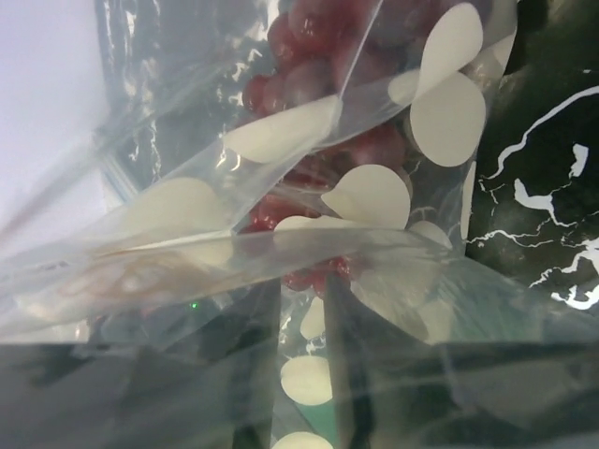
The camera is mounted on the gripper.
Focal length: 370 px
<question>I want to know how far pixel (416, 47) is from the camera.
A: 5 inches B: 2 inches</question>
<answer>A: 5 inches</answer>
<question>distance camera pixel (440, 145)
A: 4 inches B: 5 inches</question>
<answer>B: 5 inches</answer>
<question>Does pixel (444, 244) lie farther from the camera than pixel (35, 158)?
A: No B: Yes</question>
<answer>A: No</answer>
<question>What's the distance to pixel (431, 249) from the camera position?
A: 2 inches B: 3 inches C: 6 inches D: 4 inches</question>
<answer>C: 6 inches</answer>
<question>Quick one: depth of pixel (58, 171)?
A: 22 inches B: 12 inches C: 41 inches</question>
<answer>A: 22 inches</answer>
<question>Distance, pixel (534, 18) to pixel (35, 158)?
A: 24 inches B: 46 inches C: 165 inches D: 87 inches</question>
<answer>A: 24 inches</answer>
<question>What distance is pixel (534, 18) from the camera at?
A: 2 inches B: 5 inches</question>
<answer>B: 5 inches</answer>
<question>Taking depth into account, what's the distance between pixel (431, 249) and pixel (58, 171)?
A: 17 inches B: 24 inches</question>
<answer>B: 24 inches</answer>
